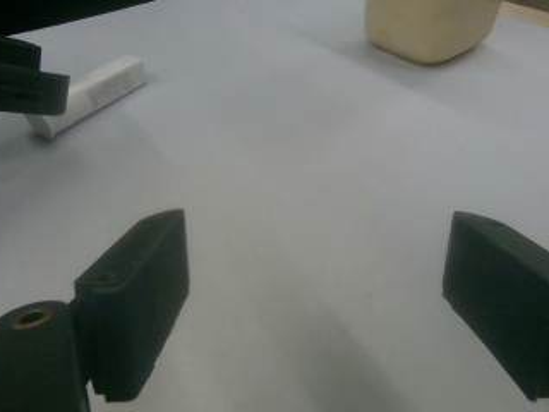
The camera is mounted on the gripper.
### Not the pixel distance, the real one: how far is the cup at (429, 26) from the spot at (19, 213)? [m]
0.287 m.

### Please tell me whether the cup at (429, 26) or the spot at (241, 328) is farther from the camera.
The cup at (429, 26).

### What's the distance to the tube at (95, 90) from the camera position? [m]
0.266 m.

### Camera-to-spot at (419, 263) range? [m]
0.166 m.

